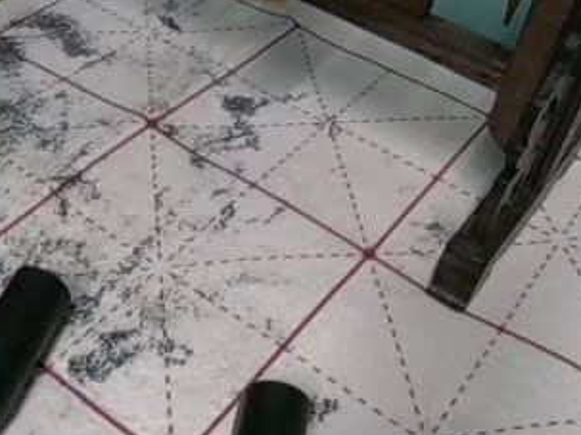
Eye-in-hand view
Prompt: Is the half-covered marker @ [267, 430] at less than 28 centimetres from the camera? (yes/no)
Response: yes

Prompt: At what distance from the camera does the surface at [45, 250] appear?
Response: ~24.6 centimetres

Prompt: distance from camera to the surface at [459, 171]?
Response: ~29.5 centimetres

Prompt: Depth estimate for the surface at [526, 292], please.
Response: ~25.4 centimetres

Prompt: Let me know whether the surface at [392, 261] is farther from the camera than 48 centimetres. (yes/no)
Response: no

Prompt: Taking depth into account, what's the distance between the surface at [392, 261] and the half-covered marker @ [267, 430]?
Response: ~8.6 centimetres

